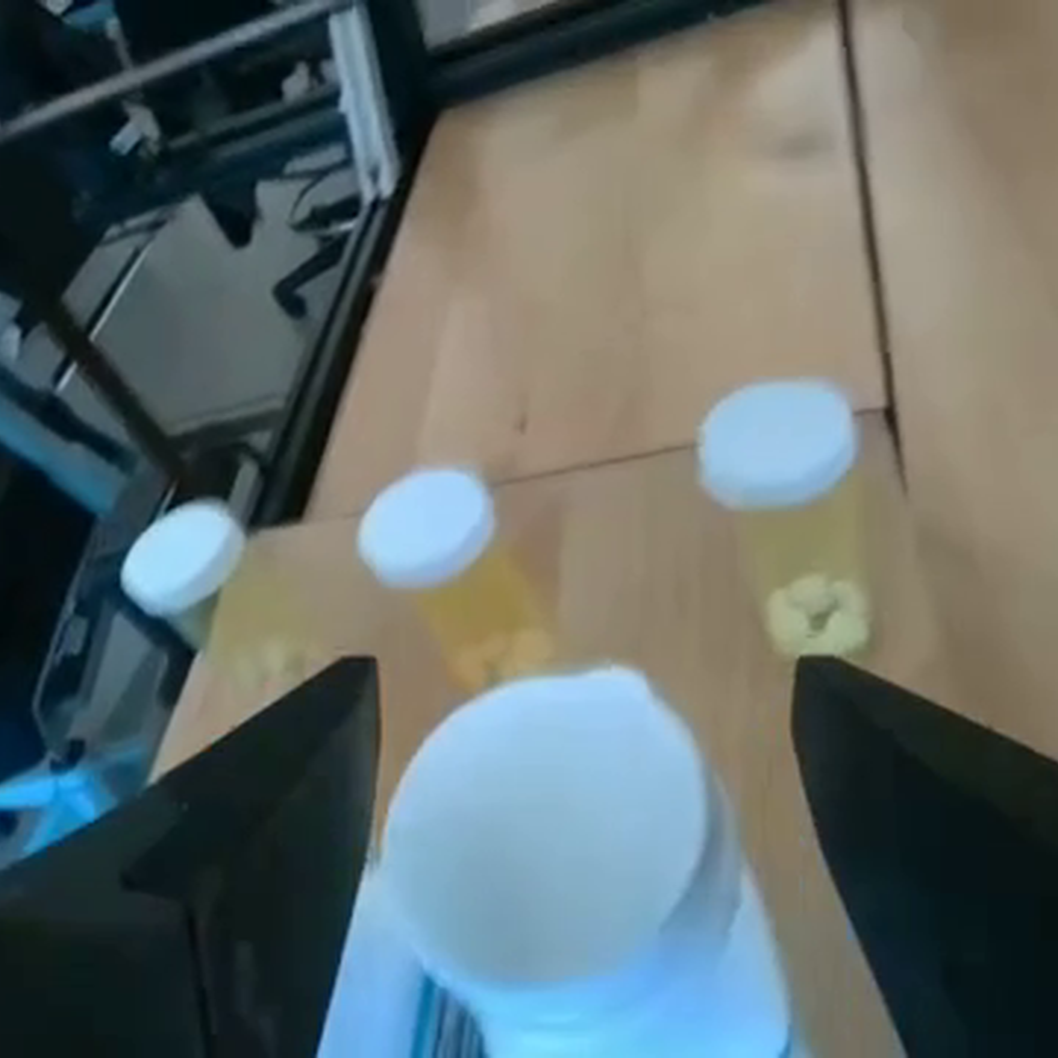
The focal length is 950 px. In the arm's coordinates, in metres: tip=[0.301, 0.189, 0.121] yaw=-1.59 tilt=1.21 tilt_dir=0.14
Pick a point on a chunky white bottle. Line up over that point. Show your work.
Chunky white bottle: at (548, 809)
Going straight down, the gripper lands at: (621, 705)
Gap right in the image ~ -0.010 m
Gap up in the image ~ -0.012 m
Image right, in the arm's axes = (cos(yaw), sin(yaw)) = (cos(-1.59), sin(-1.59)) = (-0.019, -1.000)
Image up, in the arm's axes = (-sin(yaw), cos(yaw)) = (1.000, -0.019)
Move = gap right * image right + gap up * image up = -0.010 * (-0.019, -1.000) + (-0.012) * (1.000, -0.019) = (-0.012, 0.010) m
New position = tip + move = (0.301, 0.189) + (-0.012, 0.010) = (0.289, 0.199) m
Length of the move = sqrt((-0.012)**2 + 0.010**2) = 0.016 m
Lined up to begin with (within 0.02 m)? 0.016 < 0.02, so yes
